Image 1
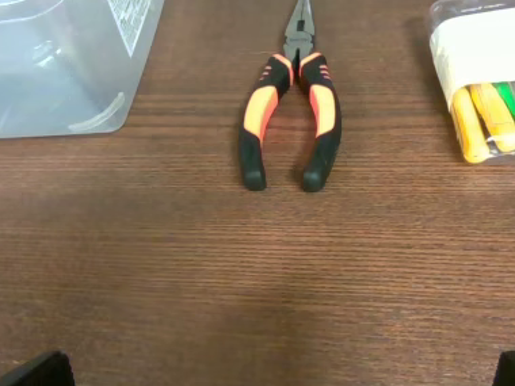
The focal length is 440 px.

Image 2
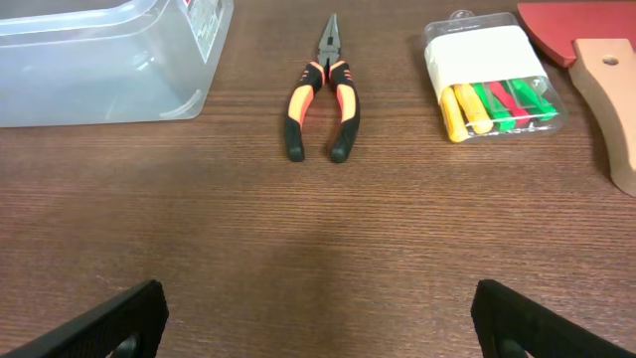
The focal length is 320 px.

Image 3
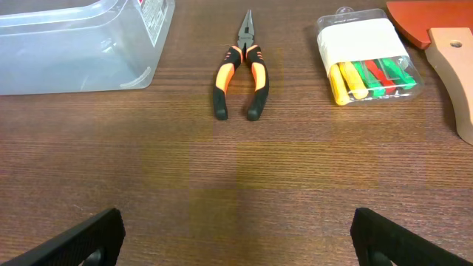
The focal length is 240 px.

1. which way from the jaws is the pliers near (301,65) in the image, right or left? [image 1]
Right
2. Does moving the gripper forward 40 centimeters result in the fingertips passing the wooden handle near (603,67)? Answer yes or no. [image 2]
Yes
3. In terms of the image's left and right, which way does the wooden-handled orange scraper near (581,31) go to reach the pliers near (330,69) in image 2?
Left
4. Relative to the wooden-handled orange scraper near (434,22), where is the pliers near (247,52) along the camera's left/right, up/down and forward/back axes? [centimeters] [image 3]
Left 19 centimeters, down 3 centimeters and forward 1 centimeter
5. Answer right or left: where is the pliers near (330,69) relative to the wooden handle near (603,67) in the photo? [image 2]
Left
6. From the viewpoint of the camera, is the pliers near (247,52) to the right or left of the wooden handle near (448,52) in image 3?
Left
